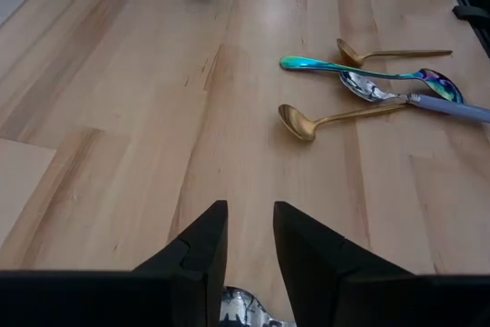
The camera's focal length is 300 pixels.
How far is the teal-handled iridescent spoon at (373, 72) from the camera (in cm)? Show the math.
Real size ≈ 18.0 cm
Opposite edges: (290, 56), (458, 89)
Size in the image = √((458 − 290)² + (89 − 56)²) = 171 px
Depth = focal length × real size ÷ size in the image = 300 × 18.0 ÷ 171 = 31.6 cm
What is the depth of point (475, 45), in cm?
38.6
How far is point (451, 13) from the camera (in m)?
0.428
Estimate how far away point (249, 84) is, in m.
0.277
